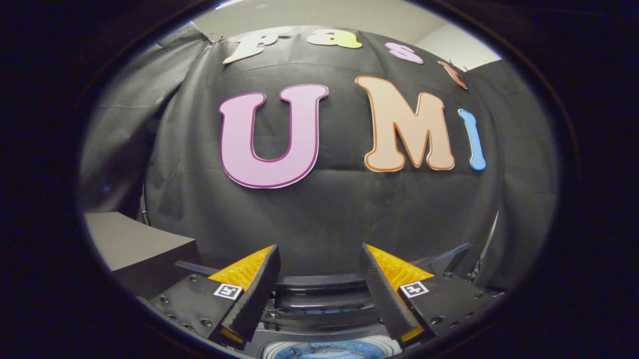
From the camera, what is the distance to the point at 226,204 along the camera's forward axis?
0.359 meters

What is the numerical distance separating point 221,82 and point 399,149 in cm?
61.5

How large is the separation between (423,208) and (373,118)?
29.4cm

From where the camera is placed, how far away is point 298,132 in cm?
35.6

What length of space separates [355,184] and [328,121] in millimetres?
181

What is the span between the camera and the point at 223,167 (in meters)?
0.359

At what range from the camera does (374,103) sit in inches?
14.06

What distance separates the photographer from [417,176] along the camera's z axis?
367mm

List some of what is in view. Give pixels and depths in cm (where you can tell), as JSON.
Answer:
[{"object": "washing machine", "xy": [324, 299]}, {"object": "thin pole", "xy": [488, 239]}, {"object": "black cloth wall", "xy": [324, 214], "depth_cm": 36.2}]

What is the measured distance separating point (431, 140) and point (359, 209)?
0.981ft

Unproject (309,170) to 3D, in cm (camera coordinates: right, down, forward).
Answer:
(-2.8, -4.0, 35.8)

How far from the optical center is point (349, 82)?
0.365 m

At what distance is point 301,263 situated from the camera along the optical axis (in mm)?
361

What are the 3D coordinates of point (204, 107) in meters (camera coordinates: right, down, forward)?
(-0.379, -0.288, 0.360)

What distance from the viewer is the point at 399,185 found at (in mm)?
366
